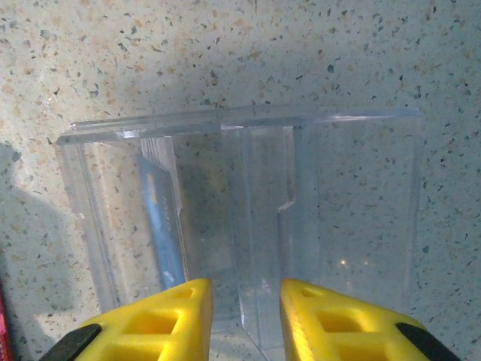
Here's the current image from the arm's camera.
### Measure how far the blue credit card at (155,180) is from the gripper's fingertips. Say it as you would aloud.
three inches

